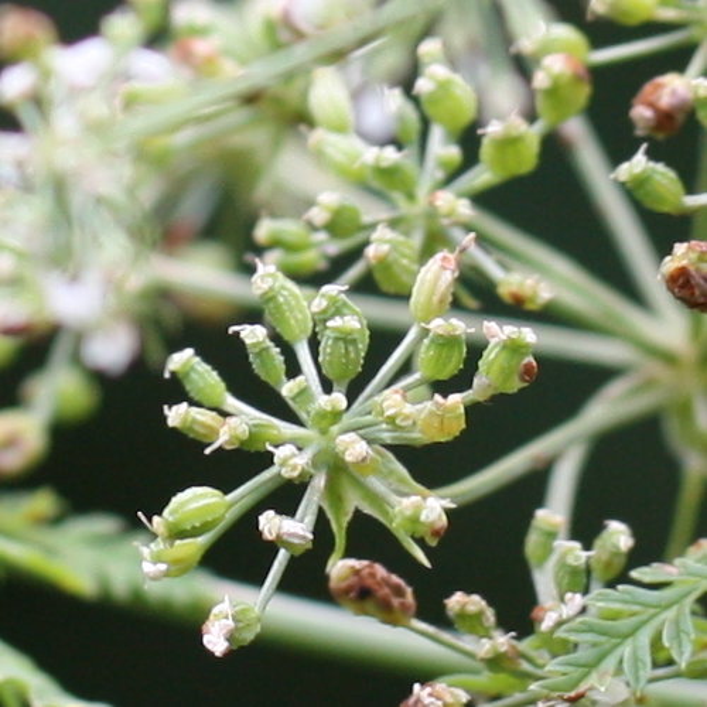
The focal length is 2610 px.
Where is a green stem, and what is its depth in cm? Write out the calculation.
Location: (557, 441)
Edge pixels: (439, 495), (665, 388)
Size in the image = sqrt((665 - 439)**2 + (495 - 388)**2) = 250 px
Physical size ~ 1.2 cm
Distance from the camera = focal length * physical size / size in the image = 2610 * 1.2 / 250 = 12.5 cm
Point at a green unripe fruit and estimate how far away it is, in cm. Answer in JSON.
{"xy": [282, 303], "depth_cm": 10.1}
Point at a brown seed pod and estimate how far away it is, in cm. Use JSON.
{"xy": [662, 105], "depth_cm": 10.7}
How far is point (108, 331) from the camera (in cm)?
14.6
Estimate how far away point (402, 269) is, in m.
0.108
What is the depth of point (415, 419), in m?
0.096
